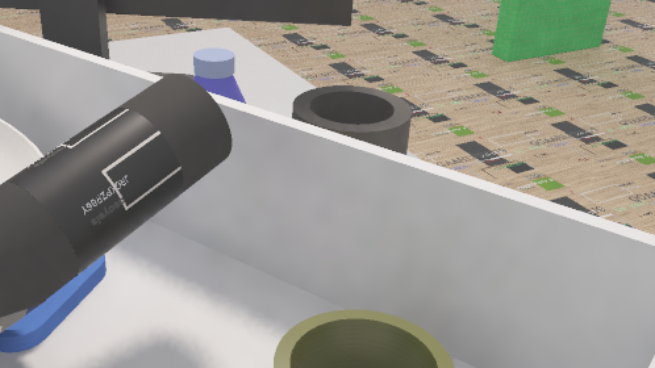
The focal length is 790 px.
Estimate the distance from the camera to the bottle at 36,231. Roughly is fine. Answer in a sentence.
That's 369 mm.
Estimate the distance from the camera to point 399,272. Roughly is fine. Answer in a sentence.
That's 488 mm.
Estimate the distance from the camera to point 119,254. Roughly is fine. Answer in a sentence.
That's 564 mm.
Estimate the distance from the camera to point 159,150. Roughly is fine. Answer in a sentence.
That's 416 mm.
Estimate the distance from the camera to point 149,47. Roughly is fine. Answer in a sentence.
That's 970 mm.
Estimate the distance from the camera to point 94,115. Roughly is fine. Answer in a sentence.
That's 597 mm.
What depth would a depth sensor at the camera report for point 283,172? Roughly is fine. Tell me briefly.
Roughly 511 mm.
